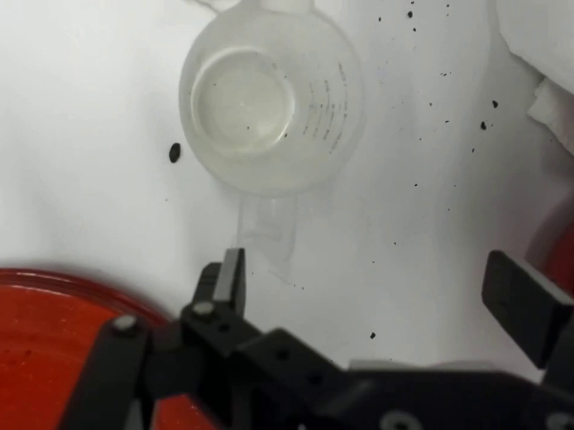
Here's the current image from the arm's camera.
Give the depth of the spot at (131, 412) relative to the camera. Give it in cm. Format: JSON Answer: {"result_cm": 8.2}
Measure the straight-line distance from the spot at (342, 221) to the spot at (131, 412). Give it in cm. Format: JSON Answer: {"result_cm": 23.0}
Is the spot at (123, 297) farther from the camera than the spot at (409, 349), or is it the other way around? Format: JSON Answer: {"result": "spot at (409, 349)"}
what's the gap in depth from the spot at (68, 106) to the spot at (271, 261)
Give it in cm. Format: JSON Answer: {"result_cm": 5.0}
